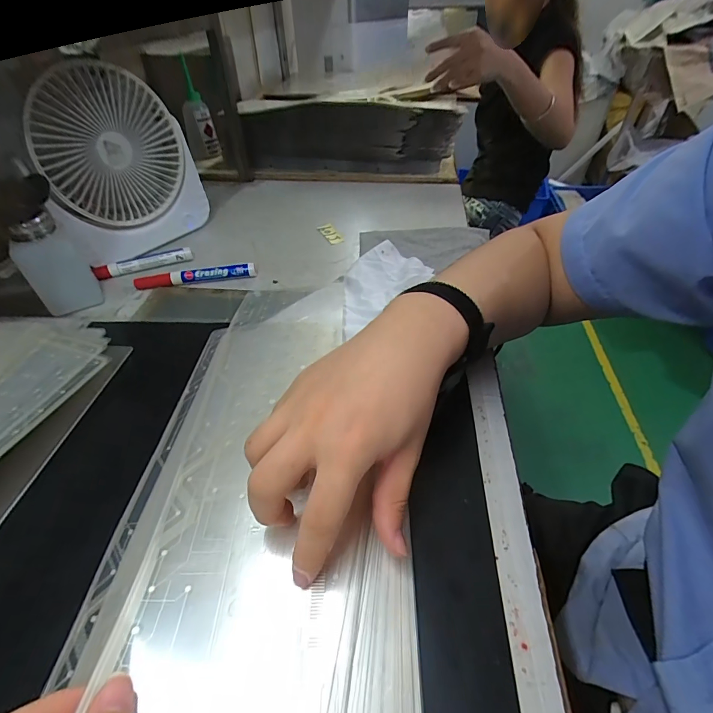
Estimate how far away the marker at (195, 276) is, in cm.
44.0
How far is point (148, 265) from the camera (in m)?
0.455
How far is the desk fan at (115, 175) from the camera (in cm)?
44.2
